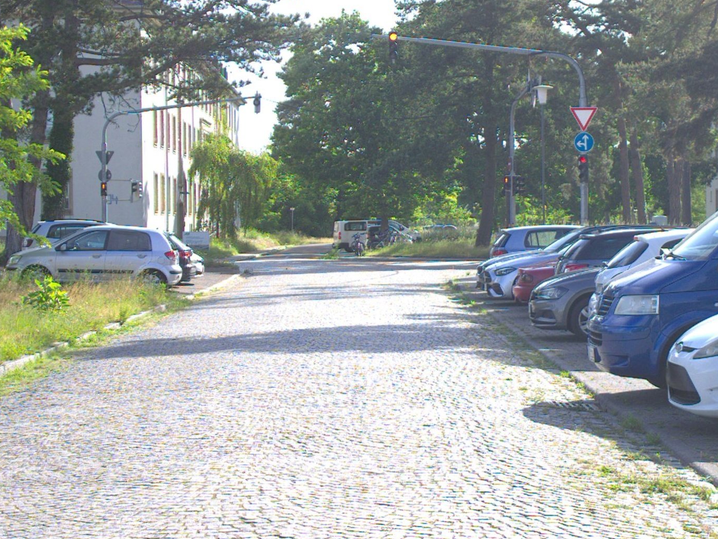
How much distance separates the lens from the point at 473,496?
10.3 meters

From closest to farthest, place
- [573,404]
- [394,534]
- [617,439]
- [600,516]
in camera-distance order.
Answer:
[394,534] < [600,516] < [617,439] < [573,404]

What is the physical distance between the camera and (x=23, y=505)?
396 inches

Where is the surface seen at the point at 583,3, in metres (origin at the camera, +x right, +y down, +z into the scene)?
(9.76, -11.44, 77.65)

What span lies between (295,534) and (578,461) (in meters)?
3.85

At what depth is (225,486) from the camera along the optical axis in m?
10.5

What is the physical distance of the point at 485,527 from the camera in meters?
9.07

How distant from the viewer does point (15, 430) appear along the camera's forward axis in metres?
14.0

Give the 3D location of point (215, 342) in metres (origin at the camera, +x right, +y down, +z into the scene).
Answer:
(-1.87, 0.95, 23.33)

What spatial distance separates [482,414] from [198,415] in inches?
94.0

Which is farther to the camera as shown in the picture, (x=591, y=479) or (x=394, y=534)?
(x=591, y=479)

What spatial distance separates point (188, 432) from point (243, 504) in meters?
3.44

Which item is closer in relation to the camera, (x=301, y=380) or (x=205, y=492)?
(x=205, y=492)

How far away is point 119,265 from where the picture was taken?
3852cm

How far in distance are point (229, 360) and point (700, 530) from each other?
1112 cm

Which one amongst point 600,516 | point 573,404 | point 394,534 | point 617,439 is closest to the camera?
point 394,534

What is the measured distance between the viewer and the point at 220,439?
12.9 meters

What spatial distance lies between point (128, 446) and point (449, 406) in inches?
149

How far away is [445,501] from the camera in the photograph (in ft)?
33.3

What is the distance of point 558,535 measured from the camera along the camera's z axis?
9.09 metres

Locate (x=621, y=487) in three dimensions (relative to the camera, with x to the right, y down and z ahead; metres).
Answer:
(1.61, 1.32, 10.98)

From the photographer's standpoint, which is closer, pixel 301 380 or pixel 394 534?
pixel 394 534

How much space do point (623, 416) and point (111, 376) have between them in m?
5.58
